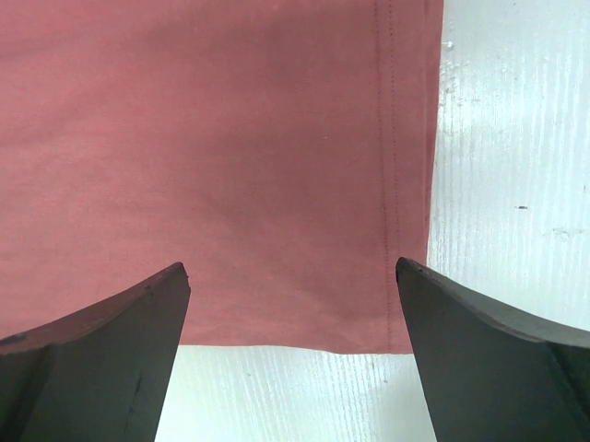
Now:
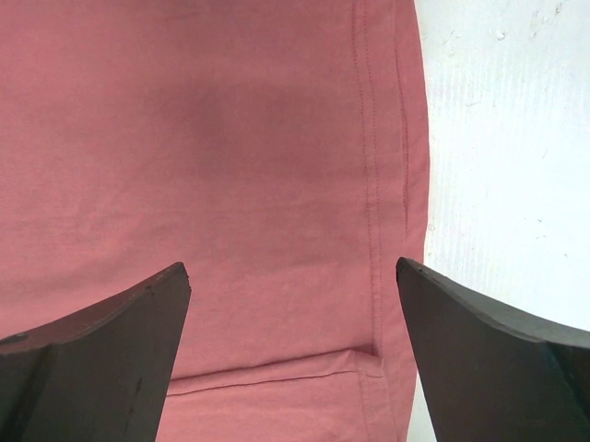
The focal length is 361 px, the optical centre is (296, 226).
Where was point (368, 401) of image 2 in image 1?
[376, 314]
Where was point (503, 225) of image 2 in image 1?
[570, 21]
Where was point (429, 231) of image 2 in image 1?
[447, 42]
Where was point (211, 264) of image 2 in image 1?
[164, 106]
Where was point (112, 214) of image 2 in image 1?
[51, 42]
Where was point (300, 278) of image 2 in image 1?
[271, 122]
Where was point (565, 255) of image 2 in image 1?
out of view
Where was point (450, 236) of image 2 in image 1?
[480, 48]
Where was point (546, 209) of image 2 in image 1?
out of view
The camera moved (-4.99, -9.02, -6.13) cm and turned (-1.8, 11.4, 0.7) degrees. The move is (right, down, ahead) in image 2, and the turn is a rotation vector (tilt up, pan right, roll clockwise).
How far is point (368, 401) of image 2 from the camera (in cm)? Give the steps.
Same point in image 1: (376, 314)
Lens distortion: small
Corrected for the turn = (376, 314) rotated by (1.8, -11.4, -0.7) degrees = (304, 300)
Shift in y = 300 - 401 = -101 px
Pixels from centre = 300 - 226 = 74 px
Depth = (focal length * move down - pixels from centre * move ahead) / shift = (361 * (-9.02) - 74 * (-6.13)) / (-101) = (-3256.22 - (-453.62)) / (-101) = -2802.6 / (-101) = 27.7 cm
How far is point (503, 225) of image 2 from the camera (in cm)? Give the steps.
Same point in image 1: (570, 21)
Lens distortion: small
Corrected for the turn = (570, 21) rotated by (1.8, -11.4, -0.7) degrees = (472, 28)
Shift in y = 28 - 225 = -197 px
Pixels from centre = 28 - 226 = -198 px
Depth = (focal length * move down - pixels from centre * move ahead) / shift = (361 * (-9.02) - (-198) * (-6.13)) / (-197) = (-3256.22 - 1213.74) / (-197) = -4469.96 / (-197) = 22.7 cm
